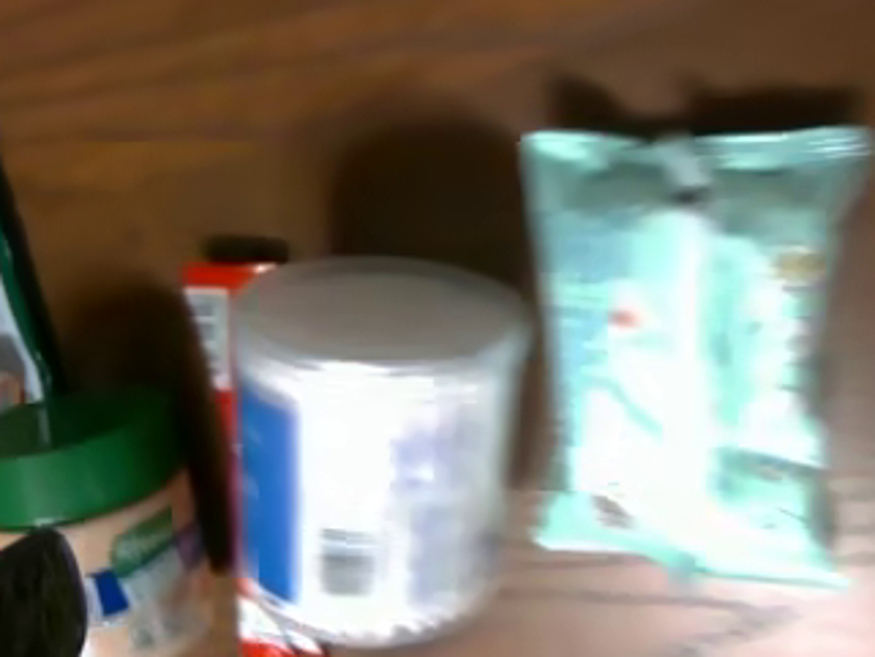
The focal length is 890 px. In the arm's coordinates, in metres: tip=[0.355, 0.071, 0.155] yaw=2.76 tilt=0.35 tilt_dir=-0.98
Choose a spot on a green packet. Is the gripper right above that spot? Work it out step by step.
Green packet: at (688, 224)
Spot straight below the gripper: (672, 295)
Gap right in the image ≈ 0.002 m
Gap up in the image ≈ 0.018 m
Image right, in the arm's axes = (cos(yaw), sin(yaw)) = (cos(2.76), sin(2.76)) = (-0.928, 0.372)
Image up, in the arm's axes = (-sin(yaw), cos(yaw)) = (-0.372, -0.928)
Move = gap right × image right + gap up × image up = 0.002 × (-0.928, 0.372) + 0.018 × (-0.372, -0.928) = (-0.009, -0.016) m
New position = tip + move = (0.355, 0.071) + (-0.009, -0.016) = (0.346, 0.055) m
Distance to move = √((-0.009)² + (-0.016)²) = 0.018 m
Lined up (within 0.02 m)? 0.018 < 0.02, so yes
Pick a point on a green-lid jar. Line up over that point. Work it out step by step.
Green-lid jar: at (69, 462)
Spot straight below the gripper: (672, 295)
Gap right in the image ≈ -0.173 m
Gap up in the image ≈ -0.060 m
Image right, in the arm's axes = (cos(yaw), sin(yaw)) = (cos(2.76), sin(2.76)) = (-0.928, 0.372)
Image up, in the arm's axes = (-sin(yaw), cos(yaw)) = (-0.372, -0.928)
Move = gap right × image right + gap up × image up = -0.173 × (-0.928, 0.372) + (-0.060) × (-0.372, -0.928) = (0.183, -0.009) m
New position = tip + move = (0.355, 0.071) + (0.183, -0.009) = (0.538, 0.062) m
Distance to move = √(0.183² + (-0.009)²) = 0.183 m
Lined up before moving (within 0.02 m)? 0.183 ≥ 0.02, so no
